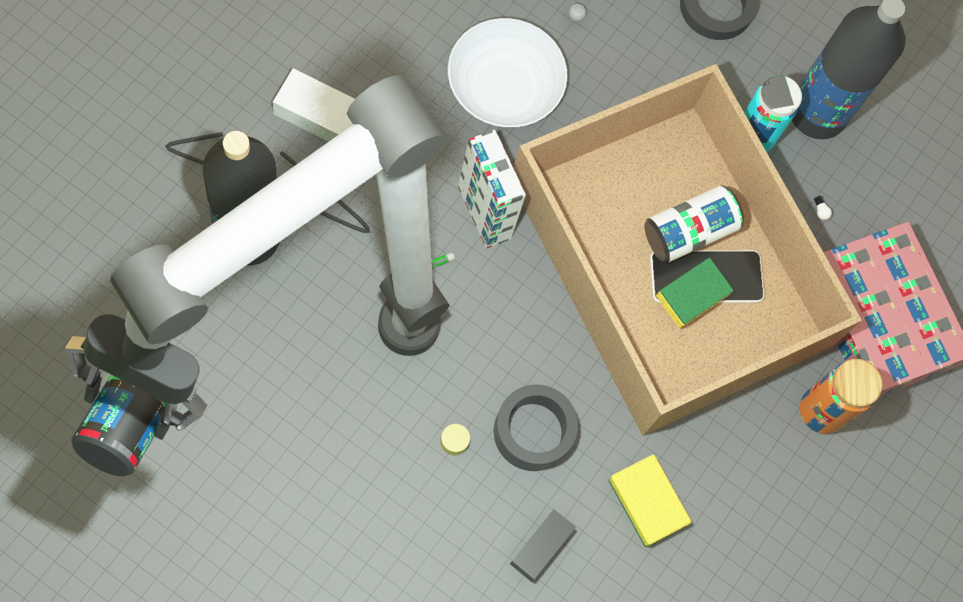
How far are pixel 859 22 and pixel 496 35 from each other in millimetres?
507

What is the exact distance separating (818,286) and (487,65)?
55.7 cm

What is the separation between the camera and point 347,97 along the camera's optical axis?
214.9 centimetres

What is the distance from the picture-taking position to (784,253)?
7.066 feet

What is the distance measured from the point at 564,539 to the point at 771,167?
56.4 centimetres

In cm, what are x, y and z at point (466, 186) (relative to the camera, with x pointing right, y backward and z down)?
(-2.0, -211.5, -15.5)

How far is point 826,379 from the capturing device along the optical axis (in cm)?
200.7

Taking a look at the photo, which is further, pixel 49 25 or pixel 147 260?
pixel 49 25

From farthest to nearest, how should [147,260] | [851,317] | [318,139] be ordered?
[318,139] → [851,317] → [147,260]

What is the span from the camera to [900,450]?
2.115m

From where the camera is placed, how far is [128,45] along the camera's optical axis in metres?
2.185

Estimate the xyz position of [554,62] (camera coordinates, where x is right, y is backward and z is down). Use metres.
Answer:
(0.102, -2.204, -0.334)

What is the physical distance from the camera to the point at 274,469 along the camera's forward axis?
2.024 metres

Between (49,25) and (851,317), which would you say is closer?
(851,317)

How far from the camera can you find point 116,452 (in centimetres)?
164.1

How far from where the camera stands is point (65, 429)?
2.014 meters

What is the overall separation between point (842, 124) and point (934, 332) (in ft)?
1.056
